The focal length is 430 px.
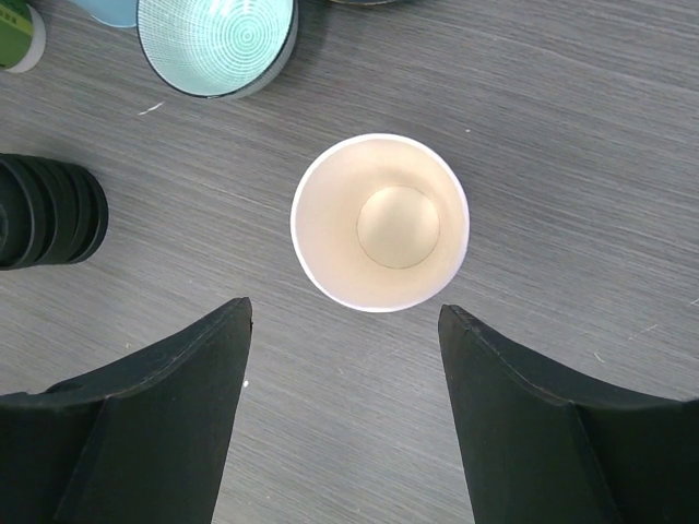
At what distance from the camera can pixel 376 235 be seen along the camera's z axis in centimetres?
31.6

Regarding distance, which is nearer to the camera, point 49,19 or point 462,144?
point 462,144

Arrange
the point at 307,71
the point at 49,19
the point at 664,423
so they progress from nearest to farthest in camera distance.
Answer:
the point at 664,423 → the point at 307,71 → the point at 49,19

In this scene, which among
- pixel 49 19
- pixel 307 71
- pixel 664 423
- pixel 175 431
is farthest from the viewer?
pixel 49 19

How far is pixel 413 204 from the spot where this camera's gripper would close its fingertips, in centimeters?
17.8

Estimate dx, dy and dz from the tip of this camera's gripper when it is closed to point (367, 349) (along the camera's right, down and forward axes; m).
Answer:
(0.015, 0.050, 0.179)

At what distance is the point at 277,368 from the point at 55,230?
7.92 inches

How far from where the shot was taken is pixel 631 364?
0.953 feet

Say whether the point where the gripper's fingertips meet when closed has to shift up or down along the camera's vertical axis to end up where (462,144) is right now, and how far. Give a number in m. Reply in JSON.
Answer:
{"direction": "up", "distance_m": 0.101}

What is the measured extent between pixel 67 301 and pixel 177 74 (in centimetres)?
23.2

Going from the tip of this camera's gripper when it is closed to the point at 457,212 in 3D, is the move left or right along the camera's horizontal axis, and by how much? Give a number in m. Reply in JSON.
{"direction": "right", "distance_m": 0.056}

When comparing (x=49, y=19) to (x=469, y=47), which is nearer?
(x=469, y=47)

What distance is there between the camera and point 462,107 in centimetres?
30.3

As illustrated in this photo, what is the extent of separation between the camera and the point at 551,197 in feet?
0.966

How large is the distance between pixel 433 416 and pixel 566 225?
168mm

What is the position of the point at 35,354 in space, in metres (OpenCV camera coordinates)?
(-0.293, 0.086, 0.392)

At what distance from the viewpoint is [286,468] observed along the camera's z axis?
34.8cm

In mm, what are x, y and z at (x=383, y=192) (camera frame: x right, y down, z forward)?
(24, -50, 312)

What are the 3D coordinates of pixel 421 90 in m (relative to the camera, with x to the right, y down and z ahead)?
(0.050, -0.124, 0.308)

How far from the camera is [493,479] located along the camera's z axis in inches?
3.67

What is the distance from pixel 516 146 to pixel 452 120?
0.157ft

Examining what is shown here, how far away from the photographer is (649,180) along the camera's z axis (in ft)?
0.922

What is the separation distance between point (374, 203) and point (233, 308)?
7.85 inches

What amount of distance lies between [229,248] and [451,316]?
0.252m

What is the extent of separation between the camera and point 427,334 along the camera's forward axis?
31.8 centimetres

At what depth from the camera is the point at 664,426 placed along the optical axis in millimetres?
46
